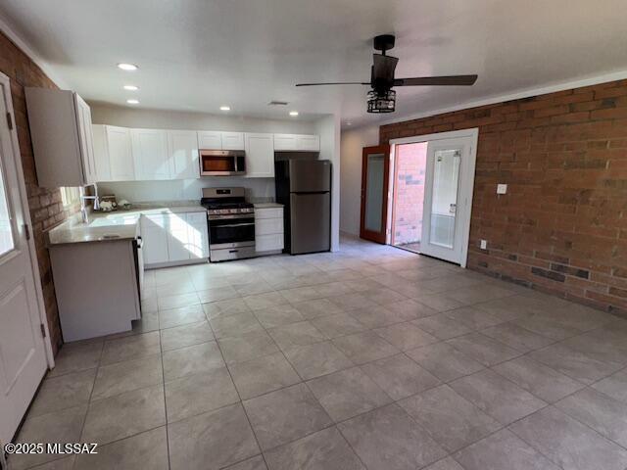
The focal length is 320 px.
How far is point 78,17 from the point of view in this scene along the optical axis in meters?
2.02

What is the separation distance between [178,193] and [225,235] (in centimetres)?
114

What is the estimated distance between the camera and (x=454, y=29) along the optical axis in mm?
2209

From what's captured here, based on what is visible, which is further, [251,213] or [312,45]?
[251,213]

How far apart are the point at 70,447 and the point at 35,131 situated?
2.25 metres

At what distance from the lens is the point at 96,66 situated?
2.93 m

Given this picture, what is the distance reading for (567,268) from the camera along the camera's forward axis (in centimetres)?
360

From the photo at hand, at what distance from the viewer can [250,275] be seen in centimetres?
452

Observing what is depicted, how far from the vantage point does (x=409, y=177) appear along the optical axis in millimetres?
6172

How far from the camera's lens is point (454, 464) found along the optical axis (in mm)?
1604

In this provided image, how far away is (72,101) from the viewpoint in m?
2.55

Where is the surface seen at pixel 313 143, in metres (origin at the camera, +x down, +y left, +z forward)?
(-1.67, 0.01, 5.86)

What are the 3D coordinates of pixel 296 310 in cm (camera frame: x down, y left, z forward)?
(80, 18, 338)

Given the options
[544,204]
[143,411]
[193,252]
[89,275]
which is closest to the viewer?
[143,411]

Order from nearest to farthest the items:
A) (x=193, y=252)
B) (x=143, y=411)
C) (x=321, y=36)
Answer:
(x=143, y=411) < (x=321, y=36) < (x=193, y=252)

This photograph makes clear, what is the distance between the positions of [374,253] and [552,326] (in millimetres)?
2973

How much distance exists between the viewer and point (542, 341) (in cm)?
277

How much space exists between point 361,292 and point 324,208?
211cm

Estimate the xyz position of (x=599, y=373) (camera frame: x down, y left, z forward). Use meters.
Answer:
(1.01, -2.08, 2.34)

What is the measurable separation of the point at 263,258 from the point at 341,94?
9.33ft

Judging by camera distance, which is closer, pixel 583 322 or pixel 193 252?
pixel 583 322

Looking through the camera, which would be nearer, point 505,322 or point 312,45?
point 312,45

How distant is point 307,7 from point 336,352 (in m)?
2.42
